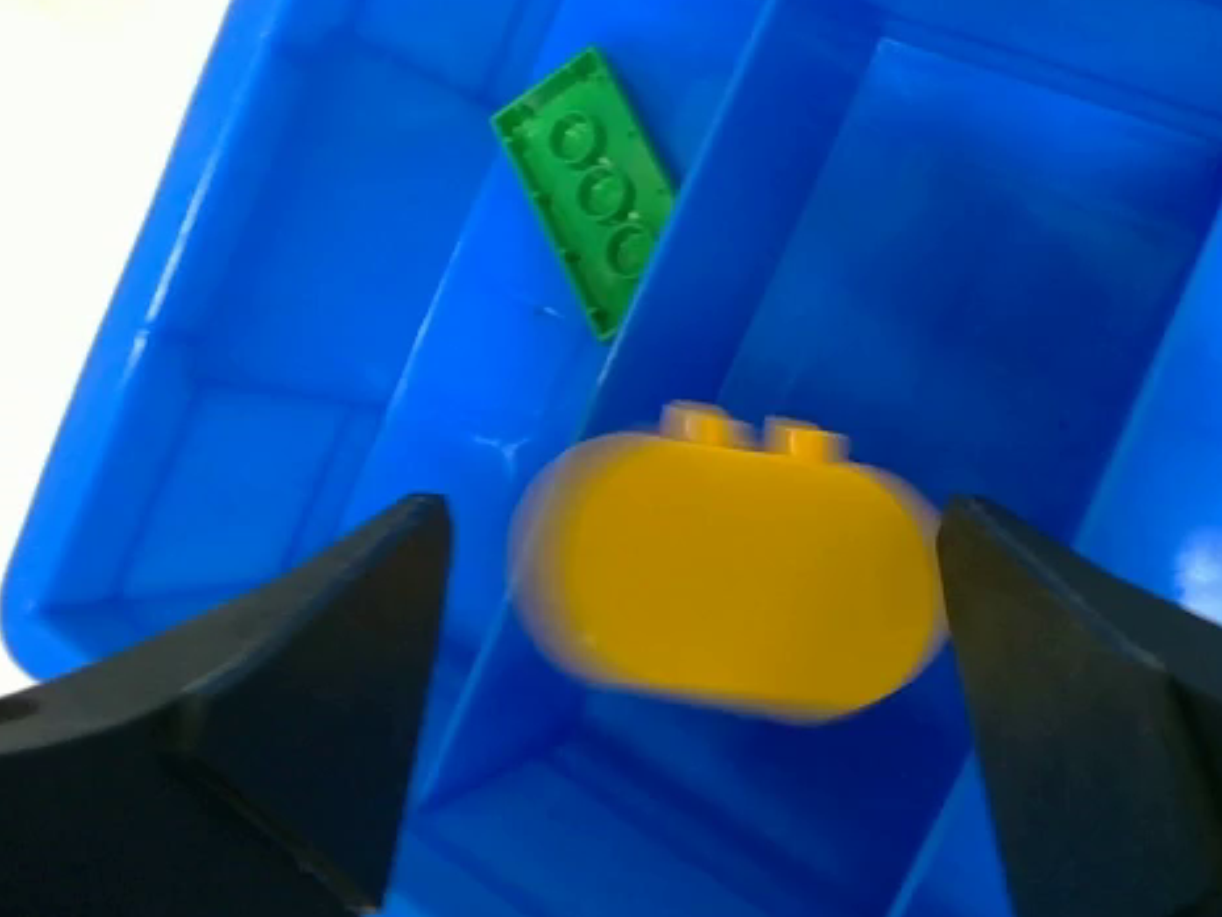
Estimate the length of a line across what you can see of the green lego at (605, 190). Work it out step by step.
Actual size ≈ 3.1 cm
Edge pixels: (543, 221), (659, 164)
Size in the image = √((659 - 543)² + (221 - 164)²) = 129 px
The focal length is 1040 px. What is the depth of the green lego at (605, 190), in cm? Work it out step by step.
Distance from the camera = focal length × actual size / size in the image = 1040 × 3.1 / 129 = 25.0 cm
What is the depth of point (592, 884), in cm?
18.9
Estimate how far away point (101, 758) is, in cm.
6.4
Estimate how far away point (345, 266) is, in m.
0.234
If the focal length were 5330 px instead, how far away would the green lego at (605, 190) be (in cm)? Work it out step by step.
Distance from the camera = focal length × actual size / size in the image = 5330 × 3.1 / 129 = 128.1 cm
